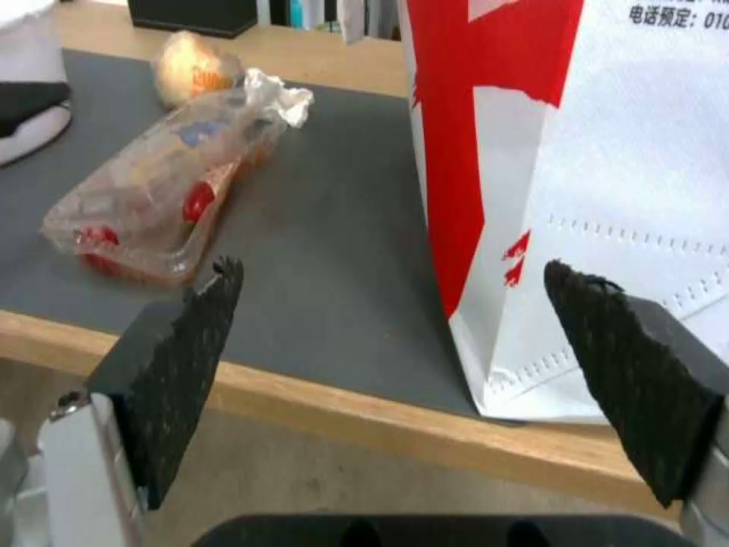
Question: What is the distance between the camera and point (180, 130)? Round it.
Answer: 13 in

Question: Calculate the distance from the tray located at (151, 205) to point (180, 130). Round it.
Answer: 3 in

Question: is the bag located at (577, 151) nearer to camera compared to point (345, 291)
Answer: Yes

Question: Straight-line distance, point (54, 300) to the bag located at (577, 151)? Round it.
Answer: 12 in

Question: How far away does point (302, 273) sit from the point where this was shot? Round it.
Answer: 11 in

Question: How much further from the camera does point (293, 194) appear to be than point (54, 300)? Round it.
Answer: 4 in

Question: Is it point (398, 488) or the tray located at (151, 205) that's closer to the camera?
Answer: The tray located at (151, 205)

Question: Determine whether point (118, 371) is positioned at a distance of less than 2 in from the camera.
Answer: No

